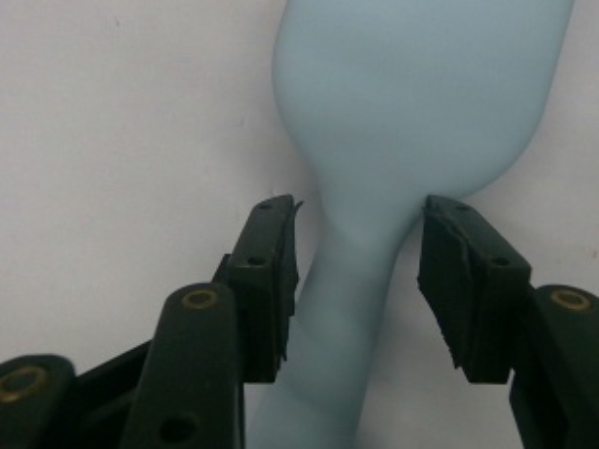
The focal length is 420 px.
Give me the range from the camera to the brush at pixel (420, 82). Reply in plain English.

Seen from the camera, the brush at pixel (420, 82) lies at a depth of 109 millimeters.

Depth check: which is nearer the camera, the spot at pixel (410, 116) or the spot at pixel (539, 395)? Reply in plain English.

Of the spot at pixel (410, 116) and the spot at pixel (539, 395), nearest the camera position is the spot at pixel (539, 395).

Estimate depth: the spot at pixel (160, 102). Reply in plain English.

The camera is separated from the spot at pixel (160, 102) by 140 millimeters.

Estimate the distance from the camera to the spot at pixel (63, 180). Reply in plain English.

The estimated depth of the spot at pixel (63, 180) from the camera is 138 millimeters.

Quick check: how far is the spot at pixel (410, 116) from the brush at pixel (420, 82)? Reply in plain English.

In the real scene, the spot at pixel (410, 116) and the brush at pixel (420, 82) are separated by 9 millimeters, point to point.

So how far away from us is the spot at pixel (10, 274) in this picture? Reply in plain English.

Along the camera's viewing axis, the spot at pixel (10, 274) is 136 millimeters out.

